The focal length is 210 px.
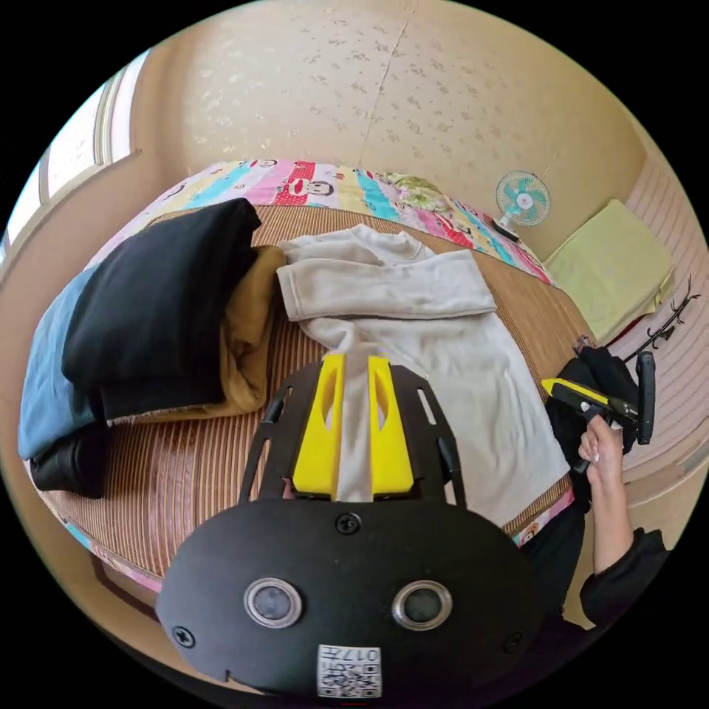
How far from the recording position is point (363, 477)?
20.8 cm

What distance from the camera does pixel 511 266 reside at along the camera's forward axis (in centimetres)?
72.3

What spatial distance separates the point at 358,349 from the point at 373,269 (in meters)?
0.17

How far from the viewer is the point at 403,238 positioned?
1.459 ft

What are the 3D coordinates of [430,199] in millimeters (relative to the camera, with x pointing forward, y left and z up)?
(819, -353, 797)

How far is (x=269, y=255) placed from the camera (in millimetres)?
255

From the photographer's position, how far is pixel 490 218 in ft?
3.60

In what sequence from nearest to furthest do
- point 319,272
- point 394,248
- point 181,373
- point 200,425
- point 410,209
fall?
point 181,373 → point 200,425 → point 319,272 → point 394,248 → point 410,209

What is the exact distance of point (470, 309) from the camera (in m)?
0.37

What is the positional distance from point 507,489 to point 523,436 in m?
0.10

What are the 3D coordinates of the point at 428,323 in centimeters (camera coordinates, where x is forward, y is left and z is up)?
(34.4, -12.0, 6.3)

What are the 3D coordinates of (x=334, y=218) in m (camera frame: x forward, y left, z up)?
(0.506, 0.070, 0.400)

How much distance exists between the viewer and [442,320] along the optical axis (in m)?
0.36

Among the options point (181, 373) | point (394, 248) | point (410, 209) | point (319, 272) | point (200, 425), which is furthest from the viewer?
point (410, 209)

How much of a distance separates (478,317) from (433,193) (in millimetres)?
913

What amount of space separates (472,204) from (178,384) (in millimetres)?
1712

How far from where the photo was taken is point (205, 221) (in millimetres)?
172

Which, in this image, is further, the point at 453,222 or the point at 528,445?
the point at 453,222

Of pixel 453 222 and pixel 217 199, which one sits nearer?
pixel 217 199

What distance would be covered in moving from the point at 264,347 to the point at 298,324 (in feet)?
0.24

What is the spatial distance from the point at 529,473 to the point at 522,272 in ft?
2.93

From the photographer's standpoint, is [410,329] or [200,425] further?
[410,329]

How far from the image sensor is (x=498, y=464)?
0.25 metres
